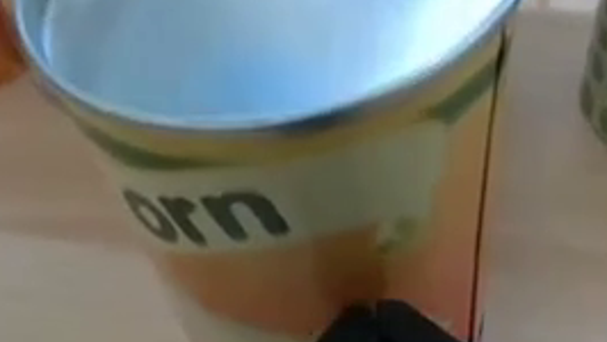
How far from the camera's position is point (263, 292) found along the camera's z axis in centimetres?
10.7

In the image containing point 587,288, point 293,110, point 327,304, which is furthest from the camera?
point 587,288

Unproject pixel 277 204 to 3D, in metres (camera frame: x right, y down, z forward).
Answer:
(-0.003, 0.004, 0.092)

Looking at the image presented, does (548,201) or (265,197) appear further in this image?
(548,201)

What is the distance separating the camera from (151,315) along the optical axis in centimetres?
18.0

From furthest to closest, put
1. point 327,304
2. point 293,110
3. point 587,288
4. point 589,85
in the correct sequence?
point 589,85, point 587,288, point 327,304, point 293,110

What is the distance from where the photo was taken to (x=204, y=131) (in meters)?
0.083

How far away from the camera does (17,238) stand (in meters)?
0.200

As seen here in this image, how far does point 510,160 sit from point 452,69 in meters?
0.118

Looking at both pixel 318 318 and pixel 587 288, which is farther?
pixel 587 288

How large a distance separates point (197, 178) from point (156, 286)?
102 mm

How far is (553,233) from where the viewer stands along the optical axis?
18.1 centimetres

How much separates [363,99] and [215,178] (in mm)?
20

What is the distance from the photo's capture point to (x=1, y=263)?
7.71 inches

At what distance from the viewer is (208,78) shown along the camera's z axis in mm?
88

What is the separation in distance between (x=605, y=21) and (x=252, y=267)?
0.122 meters

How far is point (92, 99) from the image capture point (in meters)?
0.086

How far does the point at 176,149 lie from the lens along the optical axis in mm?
86

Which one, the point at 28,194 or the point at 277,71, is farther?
the point at 28,194

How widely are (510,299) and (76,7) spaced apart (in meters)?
0.117

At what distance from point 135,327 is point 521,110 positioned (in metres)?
0.120

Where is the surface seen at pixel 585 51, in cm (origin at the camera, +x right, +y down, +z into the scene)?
(8.3, -3.5, 22.0)

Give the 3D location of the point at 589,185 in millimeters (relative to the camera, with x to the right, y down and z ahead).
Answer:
(73, 4, 189)
